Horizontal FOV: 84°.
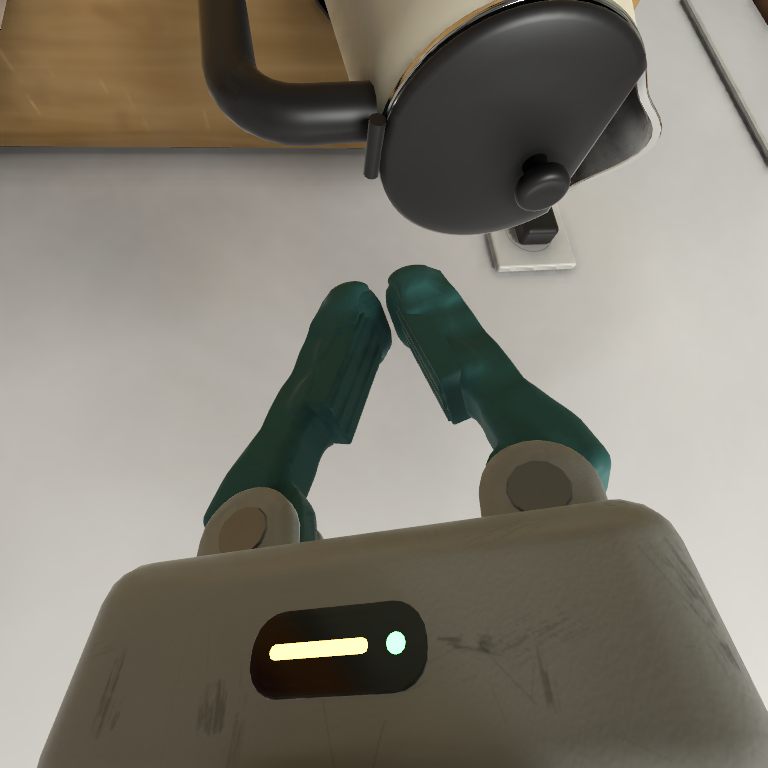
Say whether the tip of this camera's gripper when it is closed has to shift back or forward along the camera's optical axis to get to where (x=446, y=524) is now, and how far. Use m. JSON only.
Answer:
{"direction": "back", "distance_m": 0.070}

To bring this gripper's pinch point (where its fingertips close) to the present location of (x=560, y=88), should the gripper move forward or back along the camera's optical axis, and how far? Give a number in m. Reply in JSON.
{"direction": "forward", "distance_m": 0.043}

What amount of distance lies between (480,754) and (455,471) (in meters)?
0.322

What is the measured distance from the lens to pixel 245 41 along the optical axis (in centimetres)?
18.9

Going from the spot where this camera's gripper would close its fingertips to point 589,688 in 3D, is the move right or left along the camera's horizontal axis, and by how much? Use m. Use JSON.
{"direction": "right", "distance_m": 0.016}

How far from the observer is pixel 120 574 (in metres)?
0.297

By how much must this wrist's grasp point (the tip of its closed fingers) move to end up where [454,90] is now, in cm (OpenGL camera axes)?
(2.5, 8.9, -4.0)

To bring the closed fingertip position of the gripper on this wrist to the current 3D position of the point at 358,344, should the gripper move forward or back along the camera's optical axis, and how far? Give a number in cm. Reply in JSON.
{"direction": "back", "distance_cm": 1.7}

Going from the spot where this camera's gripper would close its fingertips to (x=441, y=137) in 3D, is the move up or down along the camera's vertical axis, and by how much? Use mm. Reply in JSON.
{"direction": "up", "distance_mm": 81}

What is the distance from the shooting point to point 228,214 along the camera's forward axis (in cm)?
40.5

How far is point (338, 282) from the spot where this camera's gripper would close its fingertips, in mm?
287

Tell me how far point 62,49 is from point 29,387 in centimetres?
25.9

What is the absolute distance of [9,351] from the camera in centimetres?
33.7

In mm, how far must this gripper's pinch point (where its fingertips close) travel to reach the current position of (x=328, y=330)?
23

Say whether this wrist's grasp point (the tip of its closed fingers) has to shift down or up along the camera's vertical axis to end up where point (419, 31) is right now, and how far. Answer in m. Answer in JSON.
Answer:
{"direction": "up", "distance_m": 0.110}

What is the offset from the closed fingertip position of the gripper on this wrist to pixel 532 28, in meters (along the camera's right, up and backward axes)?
(0.050, 0.099, -0.025)

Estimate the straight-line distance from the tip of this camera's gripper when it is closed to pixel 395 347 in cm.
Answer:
26.0

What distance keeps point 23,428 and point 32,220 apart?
0.192 m

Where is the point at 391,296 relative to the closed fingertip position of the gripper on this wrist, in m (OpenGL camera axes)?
(0.001, 0.000, 0.014)

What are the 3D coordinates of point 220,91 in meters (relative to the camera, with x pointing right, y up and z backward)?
(-0.069, 0.124, -0.180)
